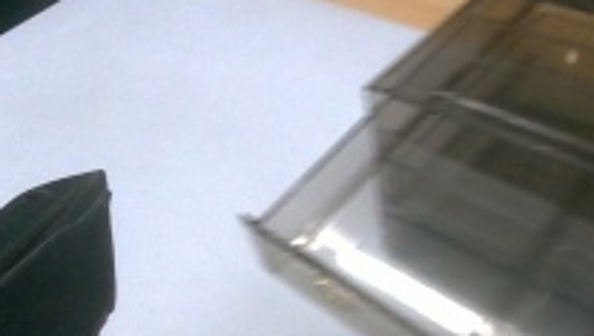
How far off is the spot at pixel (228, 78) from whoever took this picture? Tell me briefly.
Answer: The spot at pixel (228, 78) sits about 430 mm away.
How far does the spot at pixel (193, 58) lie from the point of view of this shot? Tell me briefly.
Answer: Looks like 455 mm.
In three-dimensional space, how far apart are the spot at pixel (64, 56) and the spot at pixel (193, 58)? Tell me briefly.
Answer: roughly 110 mm
